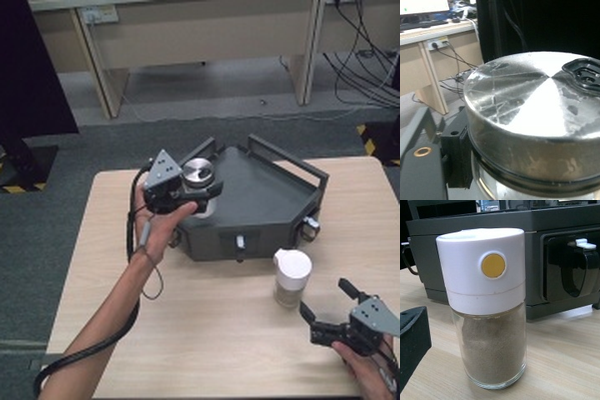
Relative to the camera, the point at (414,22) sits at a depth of five feet.
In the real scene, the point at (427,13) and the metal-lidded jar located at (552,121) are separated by six feet, point to point.
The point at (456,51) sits five feet from the camera.
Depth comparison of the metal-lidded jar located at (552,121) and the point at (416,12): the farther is the point at (416,12).
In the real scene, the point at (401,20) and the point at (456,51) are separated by two feet, point to point.
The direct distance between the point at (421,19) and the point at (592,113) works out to six feet.
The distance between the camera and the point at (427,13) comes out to six feet.
